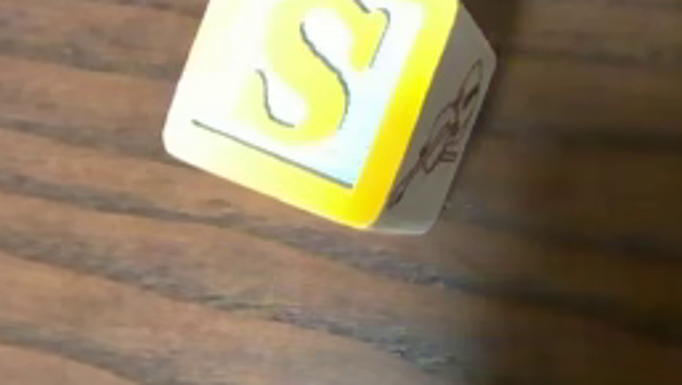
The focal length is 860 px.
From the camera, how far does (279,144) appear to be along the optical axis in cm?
10.5

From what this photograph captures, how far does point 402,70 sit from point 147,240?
61 mm

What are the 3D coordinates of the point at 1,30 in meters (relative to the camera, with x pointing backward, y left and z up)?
(-0.156, 0.056, 0.027)

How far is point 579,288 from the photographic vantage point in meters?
0.121

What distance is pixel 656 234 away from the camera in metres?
0.118

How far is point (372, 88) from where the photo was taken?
102mm

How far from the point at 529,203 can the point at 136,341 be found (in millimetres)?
66

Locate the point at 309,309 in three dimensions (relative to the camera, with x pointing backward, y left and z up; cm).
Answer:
(-13.4, 0.4, -1.8)

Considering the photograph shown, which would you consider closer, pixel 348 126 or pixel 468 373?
pixel 348 126

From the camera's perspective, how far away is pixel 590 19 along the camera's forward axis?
0.123m

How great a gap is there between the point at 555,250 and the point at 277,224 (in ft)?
0.142

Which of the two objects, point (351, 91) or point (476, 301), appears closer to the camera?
point (351, 91)

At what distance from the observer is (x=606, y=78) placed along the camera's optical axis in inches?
4.80

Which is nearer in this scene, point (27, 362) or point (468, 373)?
point (468, 373)

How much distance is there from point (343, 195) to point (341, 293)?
0.111ft

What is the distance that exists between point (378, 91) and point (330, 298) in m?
0.042

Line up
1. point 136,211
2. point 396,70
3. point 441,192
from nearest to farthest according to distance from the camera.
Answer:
point 396,70 → point 441,192 → point 136,211

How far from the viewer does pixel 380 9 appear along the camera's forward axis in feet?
0.336

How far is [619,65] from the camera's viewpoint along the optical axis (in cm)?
12.1

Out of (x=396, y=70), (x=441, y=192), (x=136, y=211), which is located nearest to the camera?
(x=396, y=70)

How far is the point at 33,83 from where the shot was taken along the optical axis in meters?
0.153

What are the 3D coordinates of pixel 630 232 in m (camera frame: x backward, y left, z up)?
(-0.119, -0.042, -0.006)
